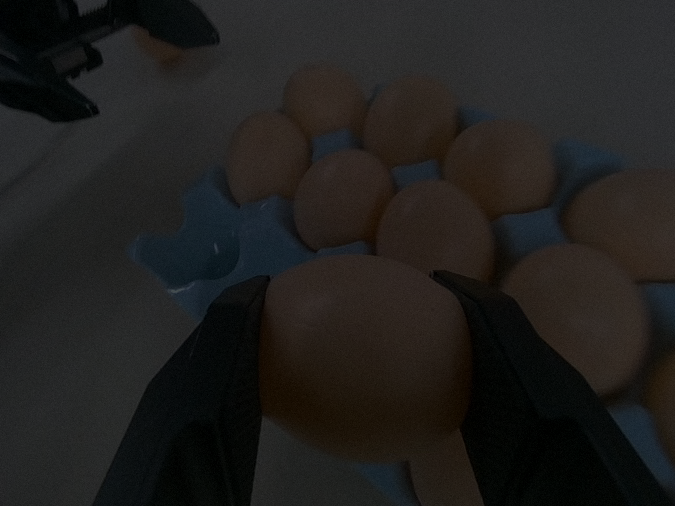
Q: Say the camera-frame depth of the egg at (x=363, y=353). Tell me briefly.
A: Somewhere near 72 mm.
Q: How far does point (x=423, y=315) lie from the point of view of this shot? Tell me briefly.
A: Depth: 75 mm.
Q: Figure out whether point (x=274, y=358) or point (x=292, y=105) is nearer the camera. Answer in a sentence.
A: Point (x=274, y=358) sits closer.
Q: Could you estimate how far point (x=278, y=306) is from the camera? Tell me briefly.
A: Looks like 81 mm.
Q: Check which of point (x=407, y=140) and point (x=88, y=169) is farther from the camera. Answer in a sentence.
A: That would be point (x=88, y=169).
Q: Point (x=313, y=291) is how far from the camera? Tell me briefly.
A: 81 mm.
